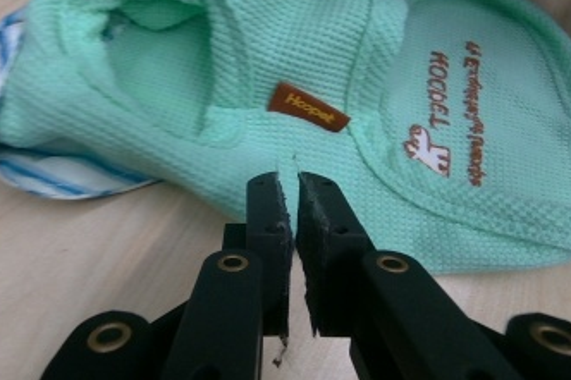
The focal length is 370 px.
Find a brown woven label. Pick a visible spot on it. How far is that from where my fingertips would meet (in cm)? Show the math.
Where the fingertips would meet: at (288, 205), depth ≈ 11.4 cm
Brown woven label: at (308, 109), depth ≈ 13.2 cm
Forward = object depth - fingertip depth = 13.2 - 11.4 = 1.8 cm
Right of the fingertips ≈ 0.9 cm
Down from the fingertips ≈ -3.3 cm
Straight-line distance = √(forward² + right² + down²) = √(1.8² + 0.9² + (-3.3)²) = 3.9 cm
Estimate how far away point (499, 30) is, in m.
0.188
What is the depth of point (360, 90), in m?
0.137
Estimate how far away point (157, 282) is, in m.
0.126
